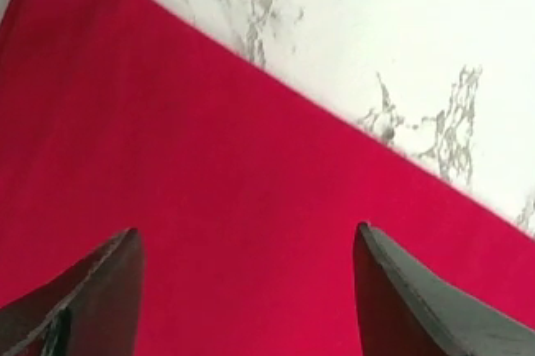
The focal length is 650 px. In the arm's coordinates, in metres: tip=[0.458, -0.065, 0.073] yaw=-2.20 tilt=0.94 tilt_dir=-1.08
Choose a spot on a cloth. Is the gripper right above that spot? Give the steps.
Cloth: at (243, 263)
Spot straight below the gripper: (149, 216)
Error right in the image ≈ 0.034 m
Error up in the image ≈ -0.020 m
Image right, in the arm's axes = (cos(yaw), sin(yaw)) = (cos(-2.20), sin(-2.20)) = (-0.589, -0.808)
Image up, in the arm's axes = (-sin(yaw), cos(yaw)) = (0.808, -0.589)
Move = error right * image right + error up * image up = 0.034 * (-0.589, -0.808) + (-0.020) * (0.808, -0.589) = (-0.036, -0.016) m
Target = tip + move = (0.458, -0.065) + (-0.036, -0.016) = (0.422, -0.081) m
Length of the move = sqrt((-0.036)^2 + (-0.016)^2) = 0.039 m
Lined up (within 0.02 m)? 0.039 >= 0.02, so no
